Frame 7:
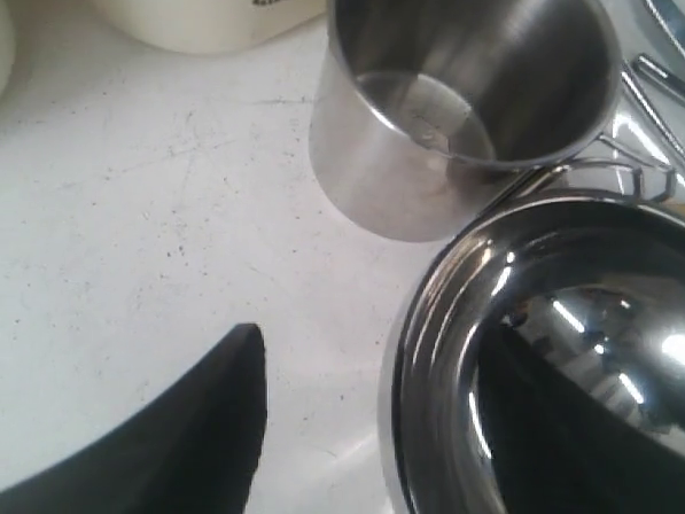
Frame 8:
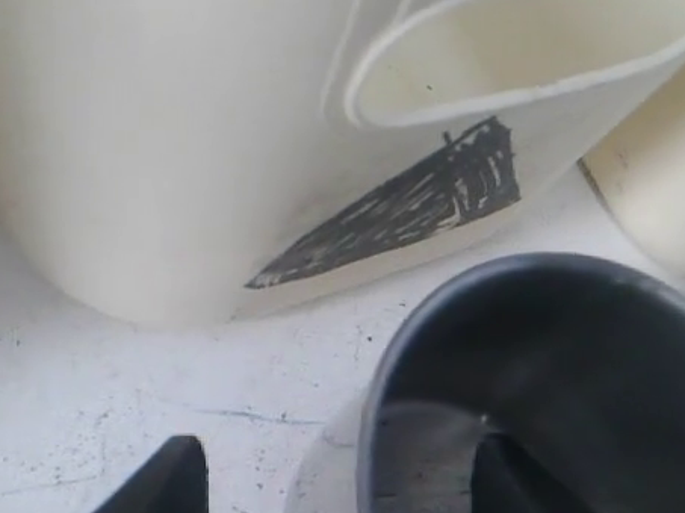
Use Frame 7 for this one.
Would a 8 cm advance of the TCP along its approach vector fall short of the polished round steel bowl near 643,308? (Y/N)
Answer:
N.
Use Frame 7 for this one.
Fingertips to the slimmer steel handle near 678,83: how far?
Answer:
21 cm.
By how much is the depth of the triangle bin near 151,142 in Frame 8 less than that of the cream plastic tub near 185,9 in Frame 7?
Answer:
8 cm.
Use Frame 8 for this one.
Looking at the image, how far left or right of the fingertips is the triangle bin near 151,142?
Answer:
3 cm left.
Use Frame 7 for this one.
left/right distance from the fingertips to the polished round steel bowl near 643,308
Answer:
8 cm right.
